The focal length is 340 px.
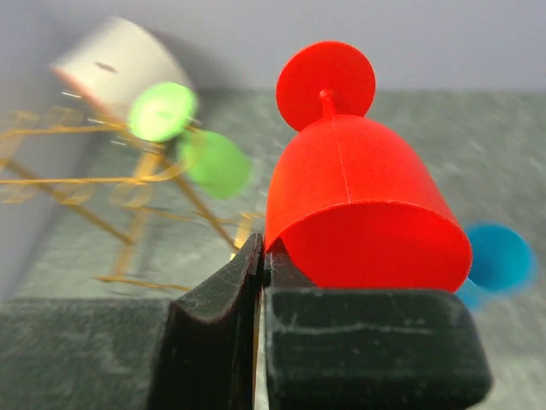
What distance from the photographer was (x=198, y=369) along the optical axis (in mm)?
42

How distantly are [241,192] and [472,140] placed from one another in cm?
47.2

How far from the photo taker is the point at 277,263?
4.23 inches

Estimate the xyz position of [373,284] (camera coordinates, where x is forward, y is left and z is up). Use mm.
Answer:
(154, -43, -38)

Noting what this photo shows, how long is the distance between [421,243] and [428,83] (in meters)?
0.671

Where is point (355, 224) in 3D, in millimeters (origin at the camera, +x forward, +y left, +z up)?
(169, -38, -11)

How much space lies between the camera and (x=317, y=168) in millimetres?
128

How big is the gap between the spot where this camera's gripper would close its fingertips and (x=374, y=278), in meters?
0.051

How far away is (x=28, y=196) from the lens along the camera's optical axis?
0.755 meters

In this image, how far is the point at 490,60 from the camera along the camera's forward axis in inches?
24.64

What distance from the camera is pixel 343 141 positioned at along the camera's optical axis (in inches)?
5.44

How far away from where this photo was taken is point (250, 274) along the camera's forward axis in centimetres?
10.0

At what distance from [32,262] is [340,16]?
839mm

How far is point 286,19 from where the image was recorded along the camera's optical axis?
0.647 meters

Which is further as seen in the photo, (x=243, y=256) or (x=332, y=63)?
(x=332, y=63)

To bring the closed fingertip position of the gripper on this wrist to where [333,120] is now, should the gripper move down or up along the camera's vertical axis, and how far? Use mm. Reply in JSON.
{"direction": "up", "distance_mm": 55}

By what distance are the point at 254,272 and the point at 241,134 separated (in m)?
0.717

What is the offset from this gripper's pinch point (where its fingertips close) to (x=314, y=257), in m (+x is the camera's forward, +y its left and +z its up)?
(0.012, -0.020, -0.010)

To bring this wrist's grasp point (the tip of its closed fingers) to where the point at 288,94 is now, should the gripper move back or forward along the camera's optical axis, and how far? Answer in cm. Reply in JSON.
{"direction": "forward", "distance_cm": 9.7}

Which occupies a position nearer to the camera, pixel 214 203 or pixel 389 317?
pixel 389 317

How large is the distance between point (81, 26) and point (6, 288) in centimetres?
62.2

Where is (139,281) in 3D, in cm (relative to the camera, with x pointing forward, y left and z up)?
(66.9, 28.0, -15.8)

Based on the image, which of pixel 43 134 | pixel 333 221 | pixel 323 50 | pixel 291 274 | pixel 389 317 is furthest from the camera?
pixel 43 134

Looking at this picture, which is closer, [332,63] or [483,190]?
[332,63]

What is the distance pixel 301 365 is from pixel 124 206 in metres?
0.803

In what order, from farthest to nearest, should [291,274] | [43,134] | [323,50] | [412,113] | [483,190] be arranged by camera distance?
[43,134] → [412,113] → [483,190] → [323,50] → [291,274]

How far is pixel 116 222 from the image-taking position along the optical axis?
2.467 ft
